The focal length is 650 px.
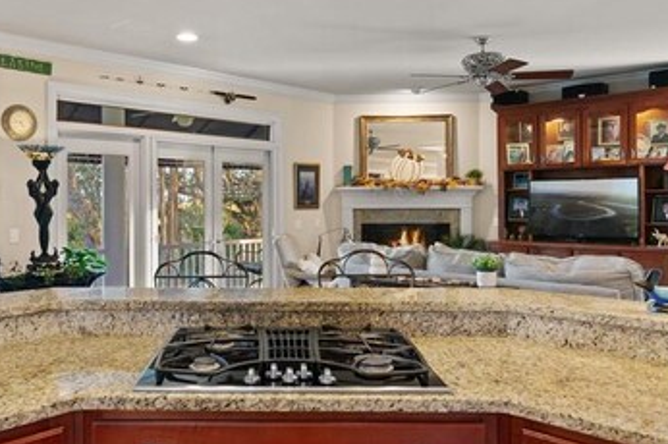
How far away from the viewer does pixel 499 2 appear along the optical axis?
4.38m

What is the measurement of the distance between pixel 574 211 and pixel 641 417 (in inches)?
246

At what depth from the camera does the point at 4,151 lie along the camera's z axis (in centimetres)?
478

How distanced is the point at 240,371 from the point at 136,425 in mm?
308

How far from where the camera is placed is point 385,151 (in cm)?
827

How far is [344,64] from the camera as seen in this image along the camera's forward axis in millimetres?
6256

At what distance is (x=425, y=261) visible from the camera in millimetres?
5958

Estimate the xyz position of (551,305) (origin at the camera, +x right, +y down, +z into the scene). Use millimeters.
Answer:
(717, 280, 2291)

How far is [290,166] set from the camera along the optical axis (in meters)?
7.61

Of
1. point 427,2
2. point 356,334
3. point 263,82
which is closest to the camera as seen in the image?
point 356,334

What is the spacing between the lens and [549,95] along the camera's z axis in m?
7.82

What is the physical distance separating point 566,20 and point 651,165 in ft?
9.06

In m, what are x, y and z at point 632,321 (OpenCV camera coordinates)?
(0.88, 0.30, 2.08)

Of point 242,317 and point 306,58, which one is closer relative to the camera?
point 242,317

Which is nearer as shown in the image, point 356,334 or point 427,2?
point 356,334

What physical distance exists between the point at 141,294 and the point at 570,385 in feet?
4.87

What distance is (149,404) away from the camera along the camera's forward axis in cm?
155

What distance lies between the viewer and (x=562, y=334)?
2234 millimetres

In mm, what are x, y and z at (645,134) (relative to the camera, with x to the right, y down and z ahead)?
(3130, -900, 7038)

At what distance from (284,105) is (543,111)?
2916mm

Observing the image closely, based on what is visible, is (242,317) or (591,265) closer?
(242,317)

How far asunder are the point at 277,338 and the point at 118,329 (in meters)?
0.64

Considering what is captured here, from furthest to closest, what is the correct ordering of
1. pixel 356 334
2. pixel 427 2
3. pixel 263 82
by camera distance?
1. pixel 263 82
2. pixel 427 2
3. pixel 356 334
